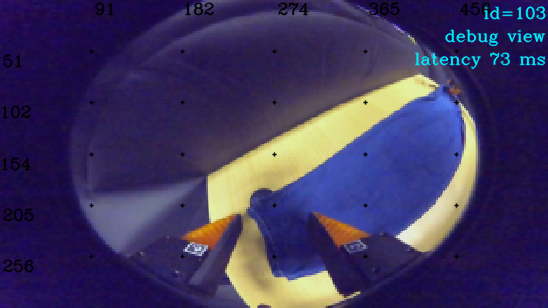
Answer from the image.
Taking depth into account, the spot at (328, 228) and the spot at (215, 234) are 10.6 centimeters apart.
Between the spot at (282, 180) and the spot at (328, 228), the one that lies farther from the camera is the spot at (282, 180).
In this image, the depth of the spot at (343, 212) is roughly 17.0 centimeters.
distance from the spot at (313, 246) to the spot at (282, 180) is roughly 13.9 centimeters
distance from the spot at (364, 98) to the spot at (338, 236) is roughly 36.6 centimeters
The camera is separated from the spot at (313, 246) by 15.0 centimeters.
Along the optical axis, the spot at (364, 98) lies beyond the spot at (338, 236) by 18.8 centimeters.
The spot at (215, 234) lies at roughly 9.7 centimeters from the camera.
